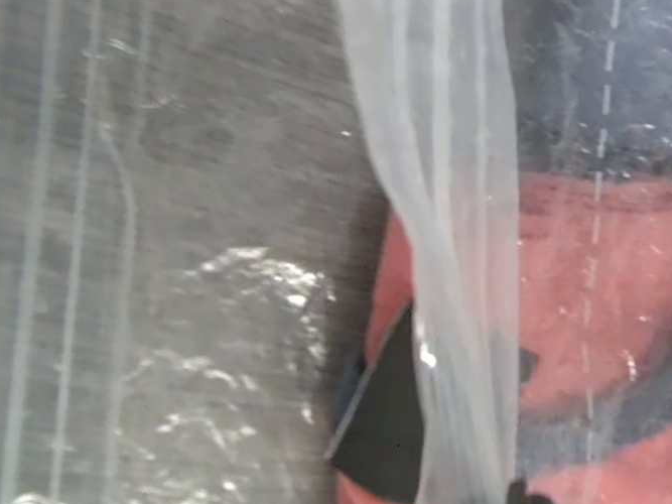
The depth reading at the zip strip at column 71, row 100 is 15.6 centimetres.
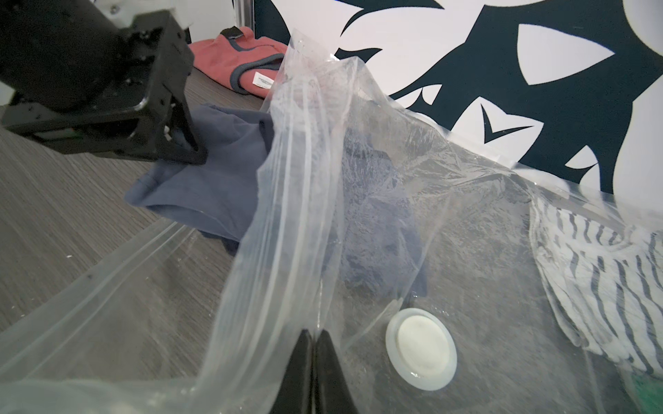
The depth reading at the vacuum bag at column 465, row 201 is 31.5 centimetres.
